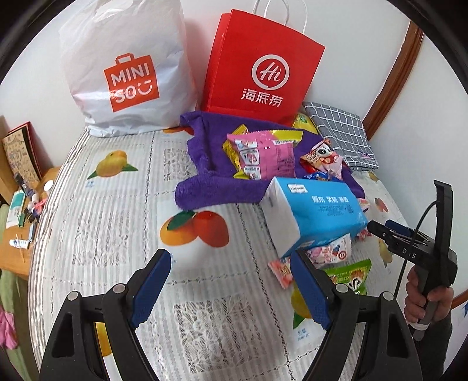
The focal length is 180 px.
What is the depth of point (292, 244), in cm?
18.6
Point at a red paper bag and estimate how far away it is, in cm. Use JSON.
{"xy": [262, 66], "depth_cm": 27.9}
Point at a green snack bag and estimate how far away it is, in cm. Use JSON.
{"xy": [353, 275], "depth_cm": 16.5}
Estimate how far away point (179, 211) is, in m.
0.220
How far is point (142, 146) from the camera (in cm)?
28.5
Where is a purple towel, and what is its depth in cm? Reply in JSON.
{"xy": [215, 185], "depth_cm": 21.9}
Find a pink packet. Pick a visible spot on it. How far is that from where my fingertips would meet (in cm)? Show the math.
Where the fingertips would meet: at (230, 250), depth ≈ 13.1 cm
Pink packet: at (265, 158), depth ≈ 22.2 cm
Ahead = object depth - fingertip depth = 22.2 - 13.1 = 9.1 cm
Right of the fingertips ≈ 4.5 cm
Down from the fingertips ≈ -9.3 cm
Straight-line distance = √(ahead² + right² + down²) = √(9.1² + 4.5² + (-9.3)²) = 13.8 cm
